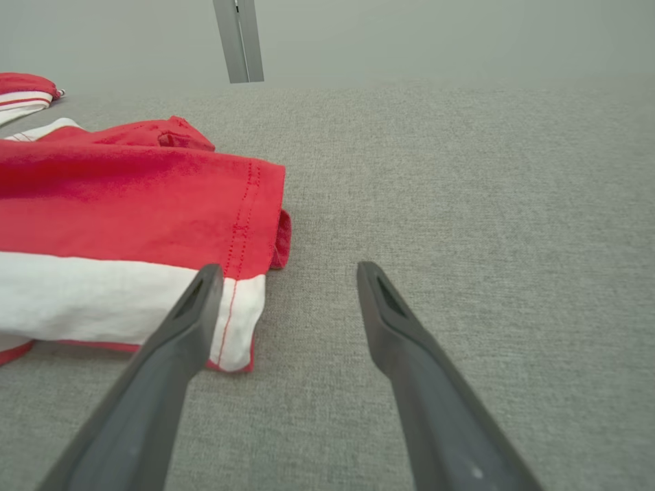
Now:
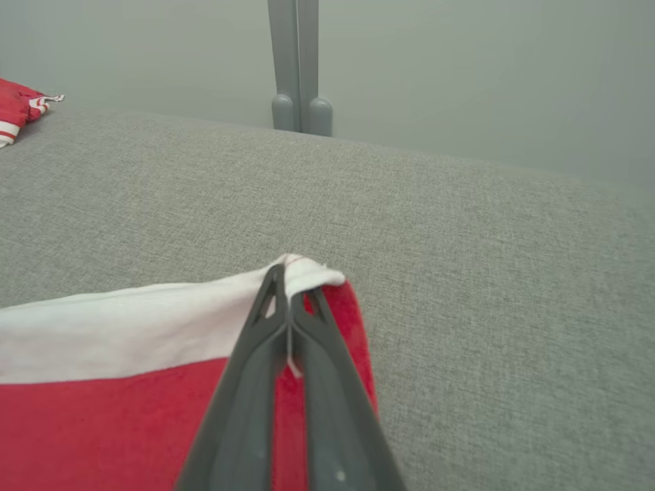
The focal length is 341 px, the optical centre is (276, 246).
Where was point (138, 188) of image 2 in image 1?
[161, 105]
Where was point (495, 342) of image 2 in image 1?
[398, 114]
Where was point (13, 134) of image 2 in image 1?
[48, 100]
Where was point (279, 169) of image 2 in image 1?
[255, 85]
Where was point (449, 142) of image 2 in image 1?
[370, 108]
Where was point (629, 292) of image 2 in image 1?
[468, 91]
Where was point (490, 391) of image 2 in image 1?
[399, 127]
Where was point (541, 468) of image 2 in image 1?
[430, 142]
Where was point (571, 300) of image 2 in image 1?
[437, 98]
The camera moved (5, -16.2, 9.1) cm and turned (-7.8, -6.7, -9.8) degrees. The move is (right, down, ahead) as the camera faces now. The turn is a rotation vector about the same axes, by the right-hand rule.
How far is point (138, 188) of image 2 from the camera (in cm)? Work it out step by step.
In image 1: (161, 105)
Lens distortion: small
Without the rotation = (161, 105) rotated by (7.8, 6.7, 9.8) degrees = (228, 37)
Disparity in y = 37 - 188 = -151 px
Pixels from centre = 37 - 246 = -209 px
Depth = (focal length · move down - pixels from centre · move ahead) / disparity = (341 · (-16.2) - (-209) · 9.1) / (-151) = (-5524.2 - (-1901.9)) / (-151) = -3622.3 / (-151) = 24.0 cm
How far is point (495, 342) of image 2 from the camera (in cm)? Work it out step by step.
In image 1: (398, 114)
Lens distortion: small
Without the rotation = (398, 114) rotated by (7.8, 6.7, 9.8) degrees = (483, 78)
Disparity in y = 78 - 342 = -264 px
Pixels from centre = 78 - 246 = -168 px
Depth = (focal length · move down - pixels from centre · move ahead) / disparity = (341 · (-16.2) - (-168) · 9.1) / (-264) = (-5524.2 - (-1528.8)) / (-264) = -3995.4 / (-264) = 15.1 cm
